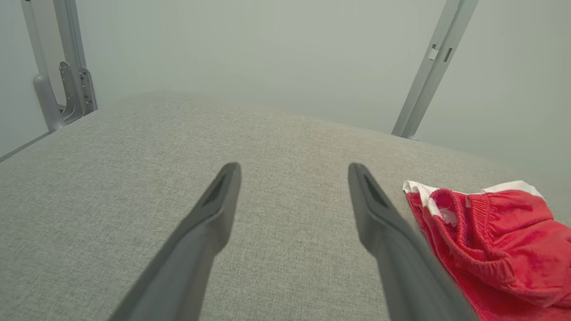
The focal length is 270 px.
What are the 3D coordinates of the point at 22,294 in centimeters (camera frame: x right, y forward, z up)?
(-16.4, 15.9, -8.4)

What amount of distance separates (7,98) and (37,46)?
0.136m

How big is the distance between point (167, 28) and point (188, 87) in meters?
0.153

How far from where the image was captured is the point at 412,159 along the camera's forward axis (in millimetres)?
375

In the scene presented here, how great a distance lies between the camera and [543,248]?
7.79 inches

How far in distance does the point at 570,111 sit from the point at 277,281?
0.895 meters

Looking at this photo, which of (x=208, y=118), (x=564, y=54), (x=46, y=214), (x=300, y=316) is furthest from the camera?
(x=564, y=54)

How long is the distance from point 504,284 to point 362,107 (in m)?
0.594

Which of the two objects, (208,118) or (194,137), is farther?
(208,118)

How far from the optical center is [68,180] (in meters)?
0.239

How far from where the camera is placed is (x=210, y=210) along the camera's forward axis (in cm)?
8.5

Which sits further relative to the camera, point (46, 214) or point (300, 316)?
point (46, 214)

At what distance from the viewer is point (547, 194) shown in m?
0.354

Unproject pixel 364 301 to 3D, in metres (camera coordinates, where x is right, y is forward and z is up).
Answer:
(0.058, 0.194, -0.103)

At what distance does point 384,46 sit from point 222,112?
45.5cm

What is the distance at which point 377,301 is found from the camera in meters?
0.195

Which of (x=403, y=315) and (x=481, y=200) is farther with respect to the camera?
(x=481, y=200)

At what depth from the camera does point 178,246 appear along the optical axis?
0.073 m

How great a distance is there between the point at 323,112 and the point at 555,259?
0.595m

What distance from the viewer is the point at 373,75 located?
26.54 inches

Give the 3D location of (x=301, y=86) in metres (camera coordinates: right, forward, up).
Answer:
(0.043, 0.708, 0.194)

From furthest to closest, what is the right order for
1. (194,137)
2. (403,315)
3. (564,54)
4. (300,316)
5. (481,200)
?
(564,54)
(194,137)
(481,200)
(300,316)
(403,315)

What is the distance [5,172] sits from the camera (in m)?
0.239
